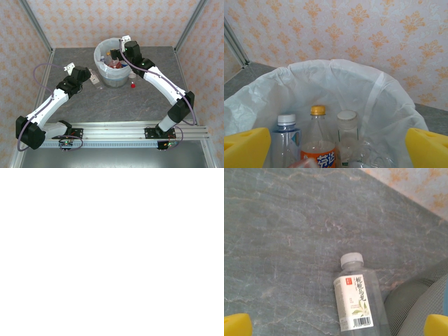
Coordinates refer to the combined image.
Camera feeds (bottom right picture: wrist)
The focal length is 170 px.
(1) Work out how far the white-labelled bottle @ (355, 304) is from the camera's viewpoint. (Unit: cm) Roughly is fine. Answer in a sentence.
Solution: The estimated depth of the white-labelled bottle @ (355, 304) from the camera is 26 centimeters.
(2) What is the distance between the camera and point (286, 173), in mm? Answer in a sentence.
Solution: The range from the camera to point (286, 173) is 395 millimeters.
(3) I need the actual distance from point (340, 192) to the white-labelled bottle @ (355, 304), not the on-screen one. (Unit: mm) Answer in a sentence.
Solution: In the real scene, point (340, 192) and the white-labelled bottle @ (355, 304) are separated by 272 millimeters, point to point.
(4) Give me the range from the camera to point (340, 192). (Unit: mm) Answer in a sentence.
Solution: The depth of point (340, 192) is 420 millimeters.
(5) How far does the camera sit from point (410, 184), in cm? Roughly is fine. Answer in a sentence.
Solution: Seen from the camera, point (410, 184) lies at a depth of 48 centimeters.
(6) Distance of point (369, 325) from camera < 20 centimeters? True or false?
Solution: false
